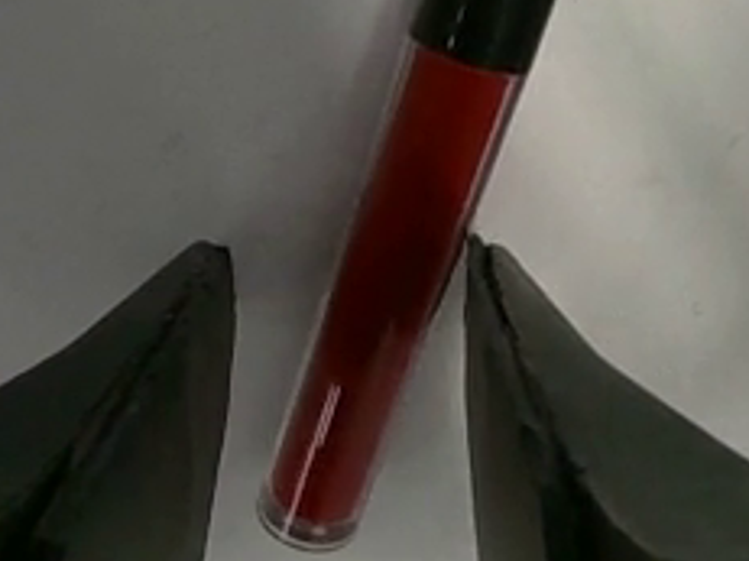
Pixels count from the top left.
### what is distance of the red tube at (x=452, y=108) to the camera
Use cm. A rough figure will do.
Approx. 14 cm

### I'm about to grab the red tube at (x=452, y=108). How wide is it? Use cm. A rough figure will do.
Approx. 1 cm

